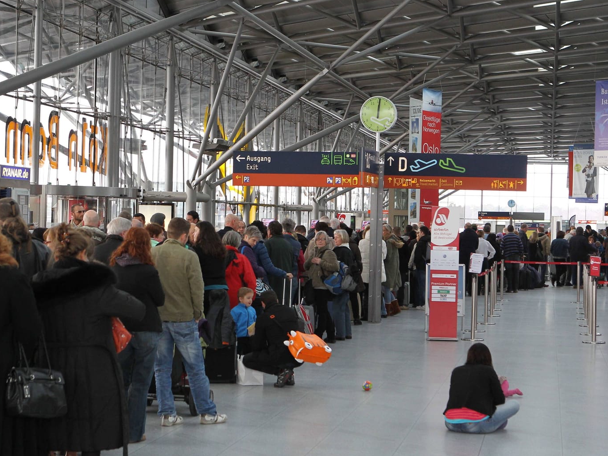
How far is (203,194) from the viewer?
2293cm

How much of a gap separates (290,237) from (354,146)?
36.6m

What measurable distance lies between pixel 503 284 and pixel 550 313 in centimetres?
477

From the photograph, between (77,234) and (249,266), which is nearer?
(77,234)

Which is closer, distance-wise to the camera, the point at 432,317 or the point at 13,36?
the point at 432,317

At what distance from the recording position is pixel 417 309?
1565 cm

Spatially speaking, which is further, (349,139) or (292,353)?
(349,139)

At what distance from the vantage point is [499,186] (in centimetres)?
1439

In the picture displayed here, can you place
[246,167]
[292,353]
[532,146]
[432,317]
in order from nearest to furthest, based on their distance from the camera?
[292,353], [432,317], [246,167], [532,146]

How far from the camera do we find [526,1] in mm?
22019

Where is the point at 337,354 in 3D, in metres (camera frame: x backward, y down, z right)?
(-9.61, 1.61, 0.42)

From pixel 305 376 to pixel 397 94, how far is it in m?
23.3

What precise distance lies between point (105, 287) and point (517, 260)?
17.9 metres

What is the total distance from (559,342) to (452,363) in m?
2.75

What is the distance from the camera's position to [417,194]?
28674 mm

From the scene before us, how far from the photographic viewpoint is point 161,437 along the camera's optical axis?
5505mm

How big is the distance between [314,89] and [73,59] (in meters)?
22.2

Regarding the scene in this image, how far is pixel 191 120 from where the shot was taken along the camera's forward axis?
79.3ft

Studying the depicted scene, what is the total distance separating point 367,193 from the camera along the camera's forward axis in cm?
5544

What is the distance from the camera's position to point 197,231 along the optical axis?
7.33 m

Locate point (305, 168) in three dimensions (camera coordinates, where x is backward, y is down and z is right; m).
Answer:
(-14.74, -1.17, 0.03)

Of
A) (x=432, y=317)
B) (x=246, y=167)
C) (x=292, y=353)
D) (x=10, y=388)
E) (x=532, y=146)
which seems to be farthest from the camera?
(x=532, y=146)

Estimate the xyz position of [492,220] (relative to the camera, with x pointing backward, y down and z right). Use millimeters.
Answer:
(-53532, -545, 13237)
